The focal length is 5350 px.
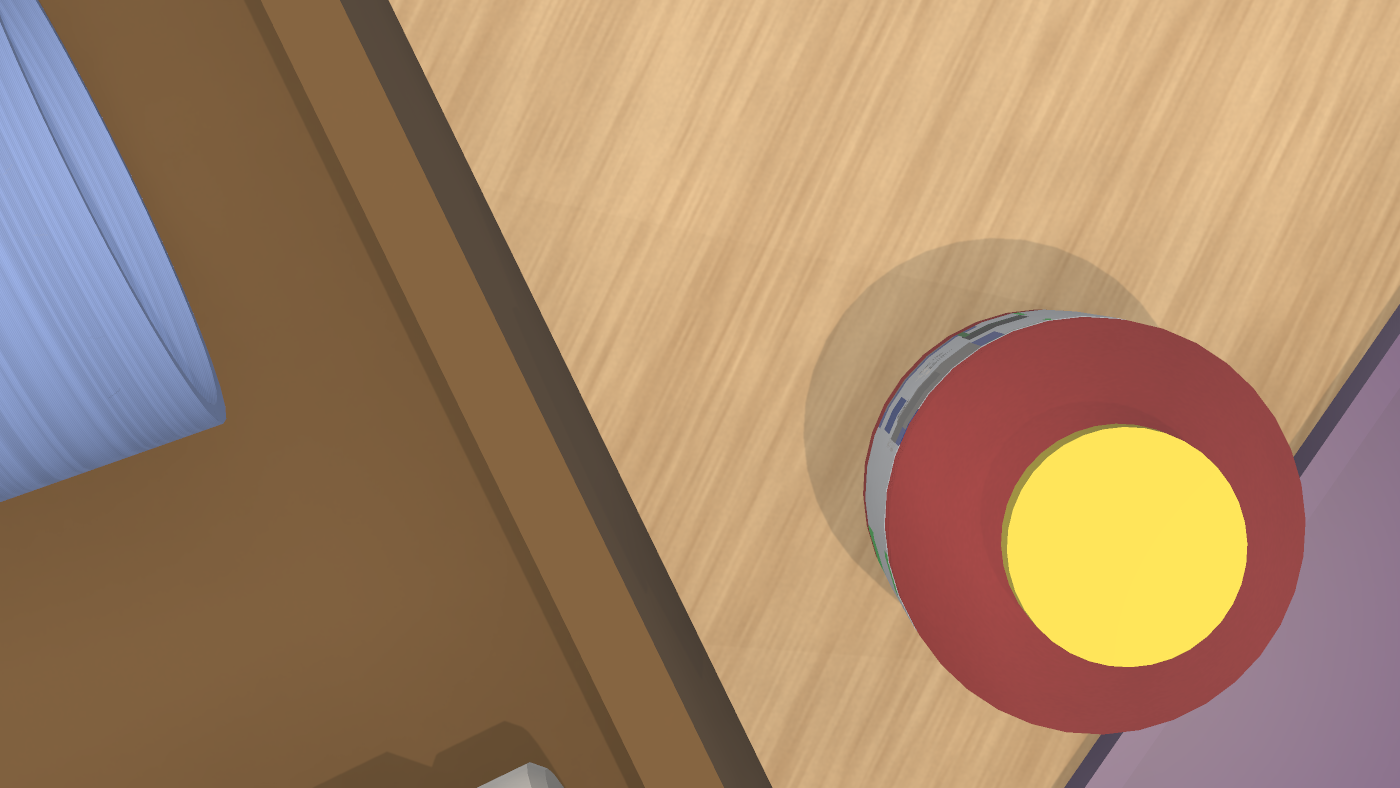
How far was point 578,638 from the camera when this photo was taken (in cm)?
66.3

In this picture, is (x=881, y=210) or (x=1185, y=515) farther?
(x=881, y=210)

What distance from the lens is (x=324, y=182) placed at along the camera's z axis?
2.717 ft

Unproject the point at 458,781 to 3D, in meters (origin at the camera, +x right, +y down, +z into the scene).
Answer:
(-0.038, 0.060, 0.831)

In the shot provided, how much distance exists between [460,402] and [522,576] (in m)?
0.170

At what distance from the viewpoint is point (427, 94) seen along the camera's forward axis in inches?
31.53

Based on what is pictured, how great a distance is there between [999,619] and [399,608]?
0.522ft

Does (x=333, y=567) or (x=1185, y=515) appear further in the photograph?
(x=333, y=567)

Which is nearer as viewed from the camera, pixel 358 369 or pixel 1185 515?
pixel 1185 515

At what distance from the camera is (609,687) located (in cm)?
66.3

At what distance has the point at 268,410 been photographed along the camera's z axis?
0.829 meters

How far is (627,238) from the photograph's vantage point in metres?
0.831

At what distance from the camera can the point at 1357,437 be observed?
0.809 metres

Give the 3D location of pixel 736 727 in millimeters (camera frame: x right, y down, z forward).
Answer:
(5, 50, 805)

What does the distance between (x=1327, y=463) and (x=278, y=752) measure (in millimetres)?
168

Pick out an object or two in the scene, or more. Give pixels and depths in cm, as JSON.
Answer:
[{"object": "bottle", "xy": [1084, 517], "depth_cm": 66.7}]

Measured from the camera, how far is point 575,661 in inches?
32.68

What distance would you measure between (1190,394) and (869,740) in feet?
0.482
